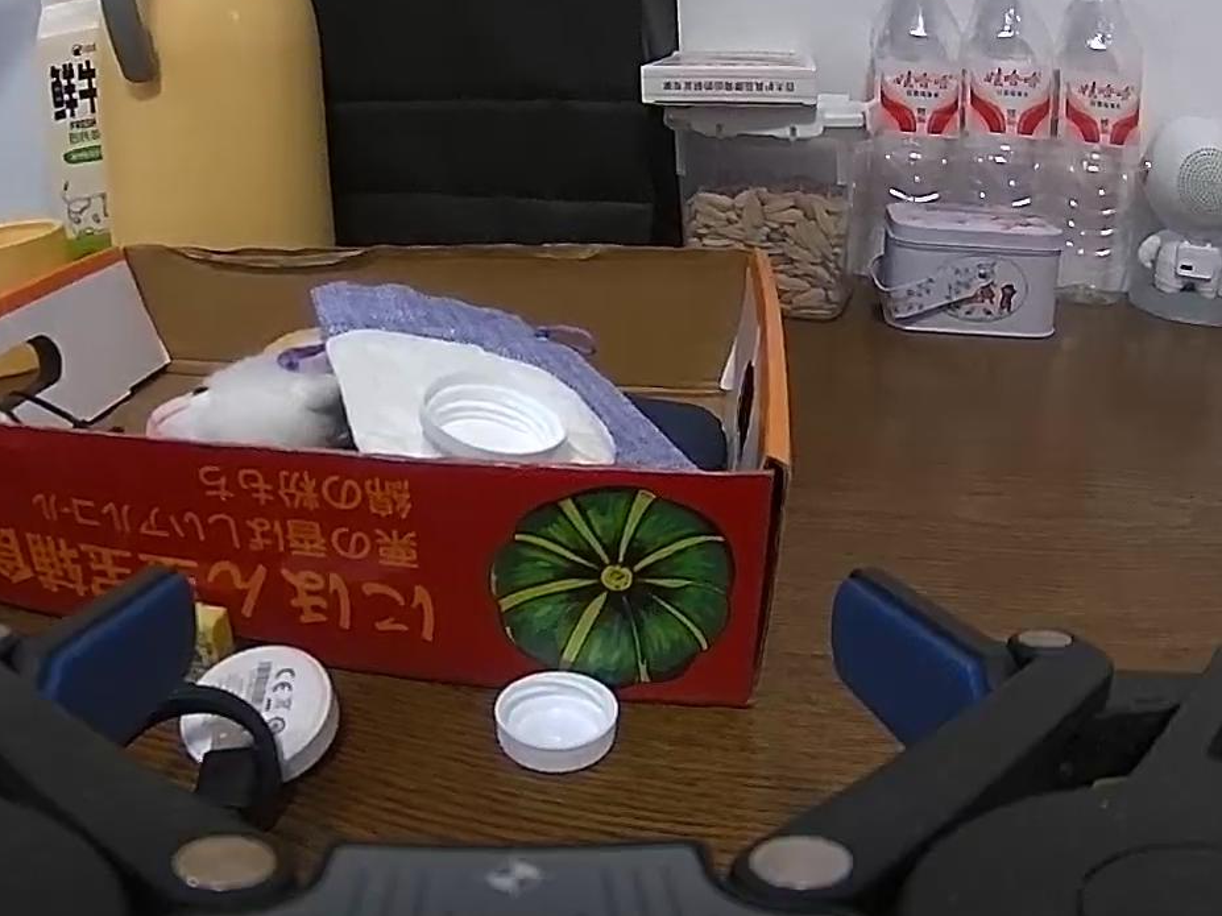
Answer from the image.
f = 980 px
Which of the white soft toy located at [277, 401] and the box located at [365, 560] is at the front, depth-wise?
The box.
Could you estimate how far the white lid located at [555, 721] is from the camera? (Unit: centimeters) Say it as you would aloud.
Twenty-three centimetres.
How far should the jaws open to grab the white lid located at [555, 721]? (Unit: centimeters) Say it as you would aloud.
Three centimetres.
